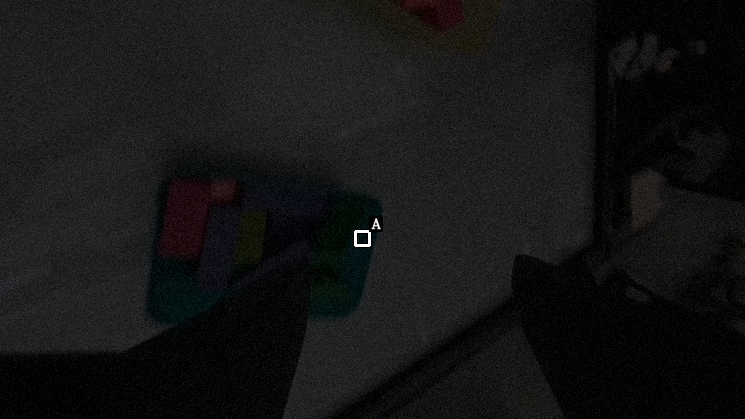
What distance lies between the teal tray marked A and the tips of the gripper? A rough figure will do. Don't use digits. twenty-six centimetres
